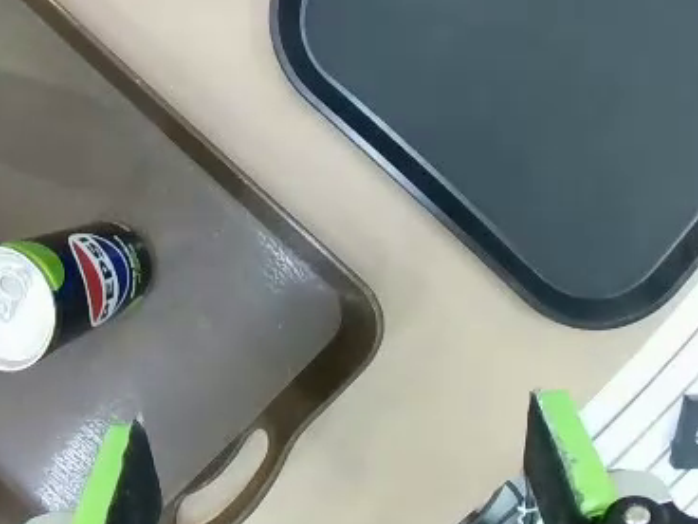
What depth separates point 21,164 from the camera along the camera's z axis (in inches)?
14.30

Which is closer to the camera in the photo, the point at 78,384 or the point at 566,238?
the point at 566,238

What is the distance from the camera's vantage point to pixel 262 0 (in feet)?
1.115

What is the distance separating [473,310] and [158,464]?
20.3 cm

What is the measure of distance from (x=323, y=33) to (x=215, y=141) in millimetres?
81

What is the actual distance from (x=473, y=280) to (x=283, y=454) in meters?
0.135

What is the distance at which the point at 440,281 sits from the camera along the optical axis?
35.5cm

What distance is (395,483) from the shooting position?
0.376m

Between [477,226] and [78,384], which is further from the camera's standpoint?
[78,384]

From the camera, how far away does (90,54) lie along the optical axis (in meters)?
0.350

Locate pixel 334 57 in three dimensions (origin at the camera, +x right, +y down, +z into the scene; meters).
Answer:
(-0.006, -0.104, 0.340)

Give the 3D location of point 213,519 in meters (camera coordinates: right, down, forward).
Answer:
(-0.076, 0.150, 0.374)

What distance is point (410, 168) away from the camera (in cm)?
34.4

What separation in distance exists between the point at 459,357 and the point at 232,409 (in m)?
0.128

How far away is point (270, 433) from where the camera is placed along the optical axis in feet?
1.209

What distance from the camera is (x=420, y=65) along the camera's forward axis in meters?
0.337

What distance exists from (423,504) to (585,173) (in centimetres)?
20.2

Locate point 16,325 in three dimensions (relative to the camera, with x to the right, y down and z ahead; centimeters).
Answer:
(-13.2, 2.7, 25.1)

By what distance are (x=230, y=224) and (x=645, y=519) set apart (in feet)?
0.952

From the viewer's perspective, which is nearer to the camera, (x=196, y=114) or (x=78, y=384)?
(x=196, y=114)

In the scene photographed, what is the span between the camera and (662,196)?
0.339 meters
